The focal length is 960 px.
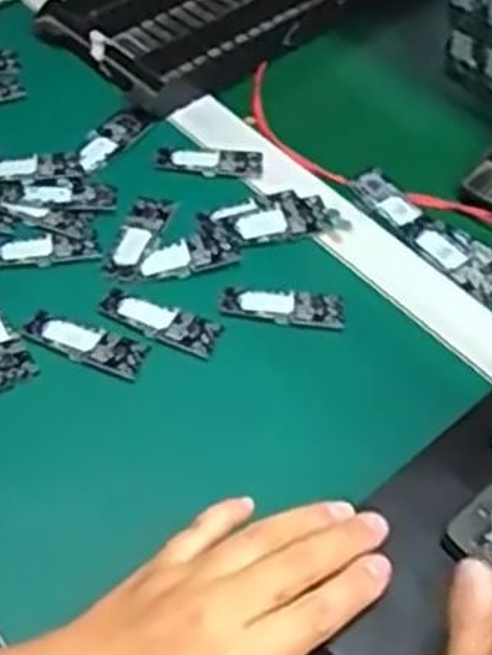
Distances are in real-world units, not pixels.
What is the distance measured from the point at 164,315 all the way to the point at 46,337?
7.2 centimetres

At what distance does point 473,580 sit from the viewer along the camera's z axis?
0.363 metres

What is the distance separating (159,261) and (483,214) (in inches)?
9.10

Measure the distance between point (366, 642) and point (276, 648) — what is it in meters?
0.055

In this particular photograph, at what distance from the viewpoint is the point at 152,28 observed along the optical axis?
30.43 inches

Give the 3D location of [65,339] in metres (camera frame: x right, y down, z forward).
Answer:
(-0.107, 0.007, 0.563)

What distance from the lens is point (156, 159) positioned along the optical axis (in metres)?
0.660

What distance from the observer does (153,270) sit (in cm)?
59.9

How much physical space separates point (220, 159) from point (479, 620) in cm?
39.6

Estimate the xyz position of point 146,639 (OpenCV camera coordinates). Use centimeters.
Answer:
(-3.8, 11.7, 36.9)

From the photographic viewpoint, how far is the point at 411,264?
2.078ft

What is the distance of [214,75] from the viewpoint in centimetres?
73.0

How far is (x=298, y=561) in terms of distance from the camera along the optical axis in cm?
39.4

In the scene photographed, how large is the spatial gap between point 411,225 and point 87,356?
0.806 ft

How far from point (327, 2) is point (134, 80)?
0.660 feet

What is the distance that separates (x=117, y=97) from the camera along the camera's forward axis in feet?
2.268

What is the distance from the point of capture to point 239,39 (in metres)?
0.755

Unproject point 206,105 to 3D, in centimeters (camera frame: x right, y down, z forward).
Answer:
(-3.0, -17.0, 71.8)
